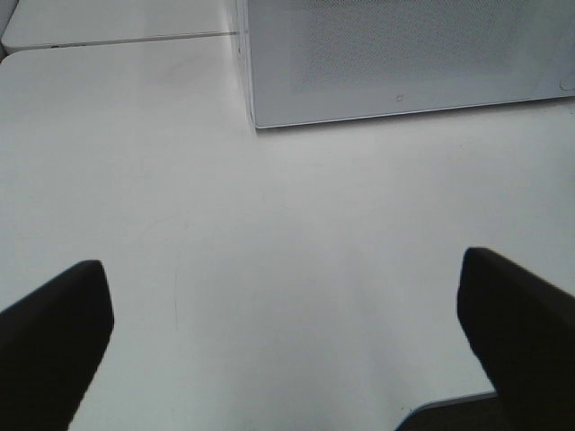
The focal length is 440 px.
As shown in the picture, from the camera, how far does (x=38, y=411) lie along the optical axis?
0.088 metres

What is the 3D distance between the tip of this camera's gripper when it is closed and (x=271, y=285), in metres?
0.288

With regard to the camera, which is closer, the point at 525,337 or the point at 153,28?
the point at 525,337

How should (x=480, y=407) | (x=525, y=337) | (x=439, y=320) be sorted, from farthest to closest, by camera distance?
(x=439, y=320)
(x=480, y=407)
(x=525, y=337)

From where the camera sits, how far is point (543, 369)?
8.9 cm

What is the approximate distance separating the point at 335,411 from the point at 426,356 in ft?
0.285

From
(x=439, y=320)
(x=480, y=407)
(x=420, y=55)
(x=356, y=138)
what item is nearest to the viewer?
(x=480, y=407)

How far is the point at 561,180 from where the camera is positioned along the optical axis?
1.595 ft

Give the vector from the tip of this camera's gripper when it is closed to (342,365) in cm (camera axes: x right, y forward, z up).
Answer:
(4.6, 23.7, -10.5)

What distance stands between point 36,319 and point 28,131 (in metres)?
0.537

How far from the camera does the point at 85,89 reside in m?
0.599

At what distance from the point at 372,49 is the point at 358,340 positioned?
0.949ft

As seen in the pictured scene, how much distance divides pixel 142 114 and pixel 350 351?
1.265ft

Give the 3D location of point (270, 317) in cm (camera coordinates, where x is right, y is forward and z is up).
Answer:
(-1.3, 38.4, -10.5)

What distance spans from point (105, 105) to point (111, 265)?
25.0 centimetres

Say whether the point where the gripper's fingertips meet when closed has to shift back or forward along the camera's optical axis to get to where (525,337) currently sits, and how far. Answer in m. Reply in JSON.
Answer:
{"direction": "back", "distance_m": 0.026}

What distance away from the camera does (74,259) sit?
425mm

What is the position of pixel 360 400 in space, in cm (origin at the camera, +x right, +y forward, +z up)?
(5.7, 34.1, -15.6)

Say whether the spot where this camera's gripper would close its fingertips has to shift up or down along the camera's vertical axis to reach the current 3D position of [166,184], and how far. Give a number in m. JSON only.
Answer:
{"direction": "up", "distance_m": 0.044}

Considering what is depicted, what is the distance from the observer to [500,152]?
51.5 centimetres

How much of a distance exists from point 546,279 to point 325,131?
278mm

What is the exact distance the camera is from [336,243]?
434 mm

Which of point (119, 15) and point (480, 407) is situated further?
point (119, 15)

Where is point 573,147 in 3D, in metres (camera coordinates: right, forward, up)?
(0.333, 0.518, 0.056)

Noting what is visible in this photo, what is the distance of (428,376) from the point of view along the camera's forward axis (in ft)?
1.156

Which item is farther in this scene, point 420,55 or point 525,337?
point 420,55

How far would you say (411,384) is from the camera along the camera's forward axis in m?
0.348
